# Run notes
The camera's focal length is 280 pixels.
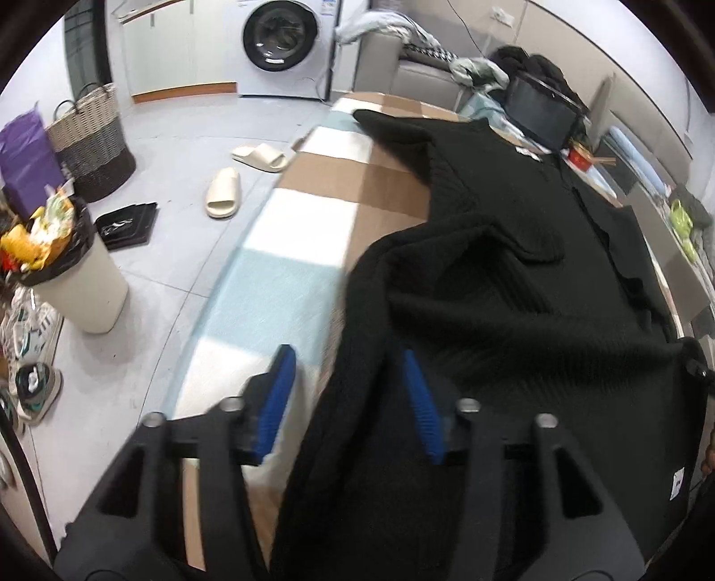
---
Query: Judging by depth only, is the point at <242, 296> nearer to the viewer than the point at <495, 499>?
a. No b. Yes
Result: a. No
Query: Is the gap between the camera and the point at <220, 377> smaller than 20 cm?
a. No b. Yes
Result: b. Yes
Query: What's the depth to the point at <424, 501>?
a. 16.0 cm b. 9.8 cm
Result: b. 9.8 cm
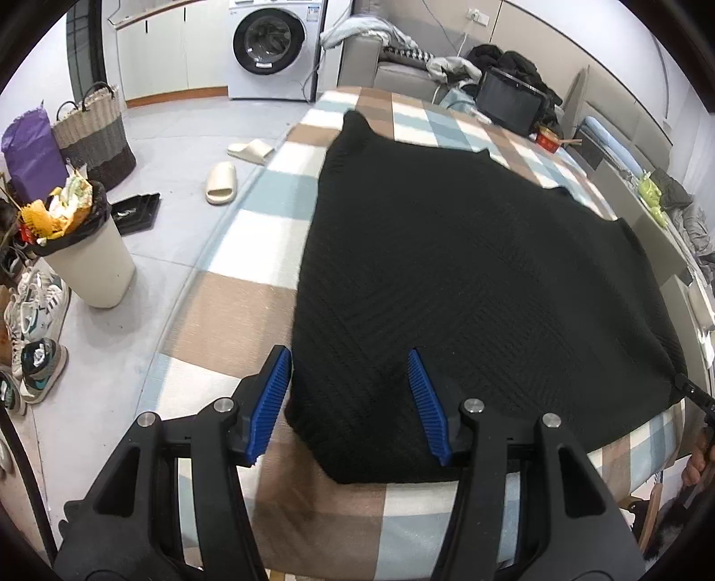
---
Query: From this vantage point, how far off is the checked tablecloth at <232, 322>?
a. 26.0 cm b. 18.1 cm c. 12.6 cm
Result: b. 18.1 cm
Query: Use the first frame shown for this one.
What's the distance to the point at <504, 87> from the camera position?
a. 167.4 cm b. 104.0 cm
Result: b. 104.0 cm
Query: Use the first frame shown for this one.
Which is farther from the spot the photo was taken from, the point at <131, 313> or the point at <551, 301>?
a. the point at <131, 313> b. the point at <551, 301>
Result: a. the point at <131, 313>
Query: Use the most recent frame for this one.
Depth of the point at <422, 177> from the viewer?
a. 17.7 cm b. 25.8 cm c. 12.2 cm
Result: b. 25.8 cm
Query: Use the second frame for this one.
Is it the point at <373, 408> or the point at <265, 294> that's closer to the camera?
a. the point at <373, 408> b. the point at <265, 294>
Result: a. the point at <373, 408>
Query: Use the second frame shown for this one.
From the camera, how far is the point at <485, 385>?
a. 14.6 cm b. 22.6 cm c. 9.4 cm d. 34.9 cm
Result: a. 14.6 cm
